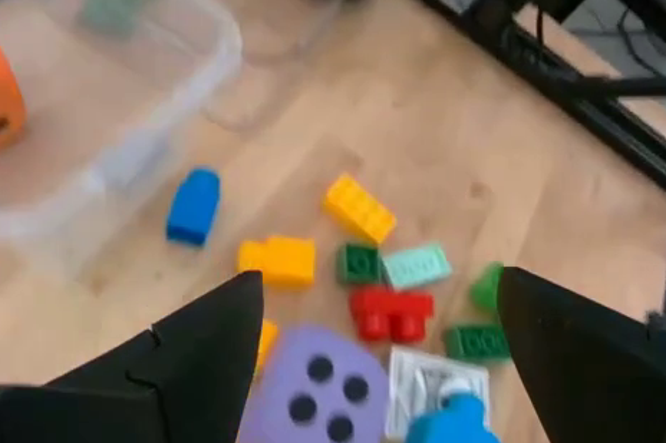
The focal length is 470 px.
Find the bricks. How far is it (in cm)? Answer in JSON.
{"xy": [360, 208], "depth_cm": 41.7}
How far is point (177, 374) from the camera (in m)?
0.063
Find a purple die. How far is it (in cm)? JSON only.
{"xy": [313, 397], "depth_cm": 27.1}
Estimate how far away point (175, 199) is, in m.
0.348
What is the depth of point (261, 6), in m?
0.515
